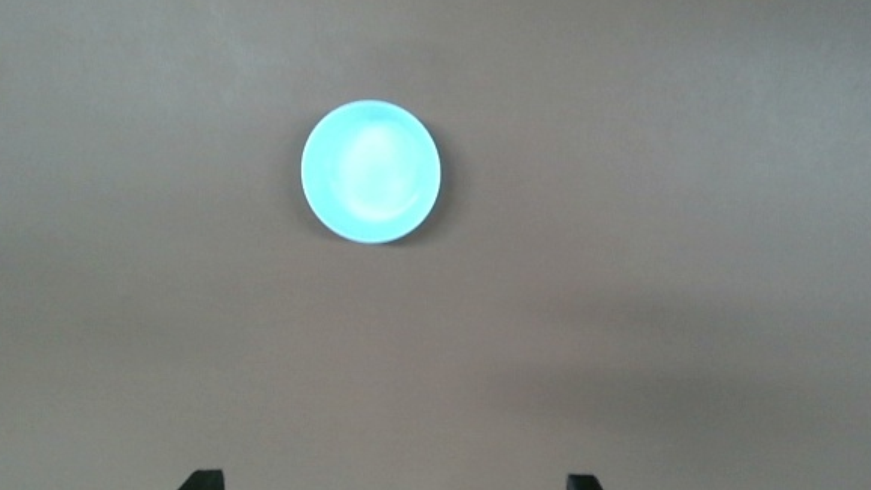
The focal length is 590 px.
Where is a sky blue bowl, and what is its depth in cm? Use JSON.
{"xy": [369, 159], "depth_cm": 53.7}
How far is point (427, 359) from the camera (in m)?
0.578
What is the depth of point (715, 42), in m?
0.516
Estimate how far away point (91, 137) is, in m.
0.540
